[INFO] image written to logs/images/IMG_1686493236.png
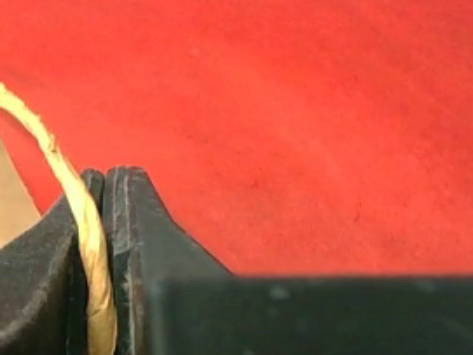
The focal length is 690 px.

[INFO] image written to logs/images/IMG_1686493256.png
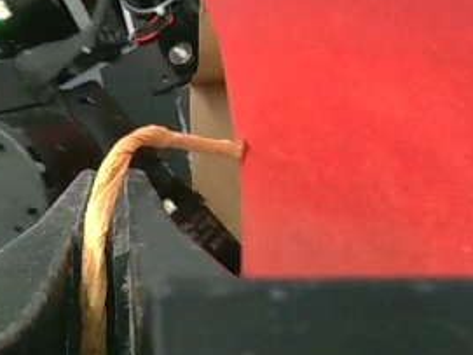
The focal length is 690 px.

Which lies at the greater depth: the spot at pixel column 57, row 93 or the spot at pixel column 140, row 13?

the spot at pixel column 140, row 13

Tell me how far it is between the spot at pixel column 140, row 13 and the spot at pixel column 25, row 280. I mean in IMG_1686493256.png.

501 mm

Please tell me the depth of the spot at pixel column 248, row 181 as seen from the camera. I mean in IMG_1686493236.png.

203 mm

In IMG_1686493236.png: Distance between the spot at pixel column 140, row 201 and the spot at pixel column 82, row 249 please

16 mm

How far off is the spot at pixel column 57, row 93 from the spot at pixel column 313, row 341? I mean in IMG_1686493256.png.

230 mm

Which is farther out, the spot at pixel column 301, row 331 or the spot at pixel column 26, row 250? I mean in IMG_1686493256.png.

the spot at pixel column 26, row 250

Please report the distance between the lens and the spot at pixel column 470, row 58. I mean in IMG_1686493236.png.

258 mm

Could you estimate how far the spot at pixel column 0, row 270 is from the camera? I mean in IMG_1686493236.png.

88 mm

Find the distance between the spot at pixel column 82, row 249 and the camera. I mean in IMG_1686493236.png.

98 mm

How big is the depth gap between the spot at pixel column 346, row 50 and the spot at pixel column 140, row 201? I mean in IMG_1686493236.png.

139 mm

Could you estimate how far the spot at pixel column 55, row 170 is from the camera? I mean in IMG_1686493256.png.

204 mm

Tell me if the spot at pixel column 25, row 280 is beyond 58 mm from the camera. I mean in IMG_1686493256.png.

yes

